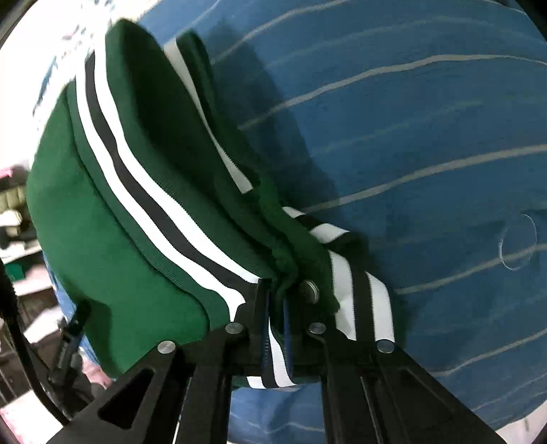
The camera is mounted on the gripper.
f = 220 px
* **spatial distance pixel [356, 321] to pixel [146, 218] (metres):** 0.132
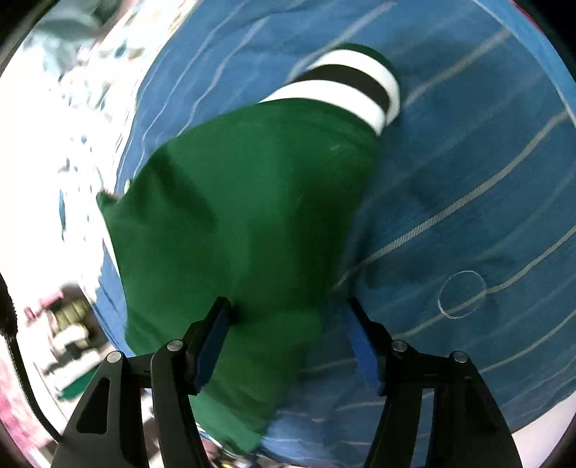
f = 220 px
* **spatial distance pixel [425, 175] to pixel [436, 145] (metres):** 0.017
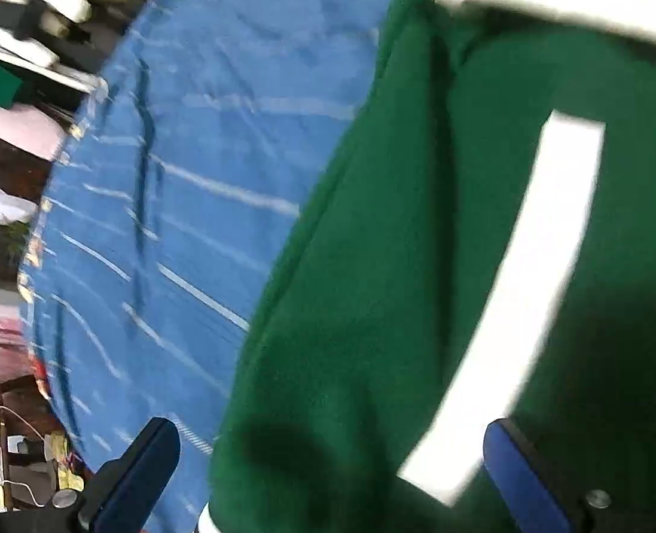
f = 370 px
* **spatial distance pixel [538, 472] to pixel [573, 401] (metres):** 0.037
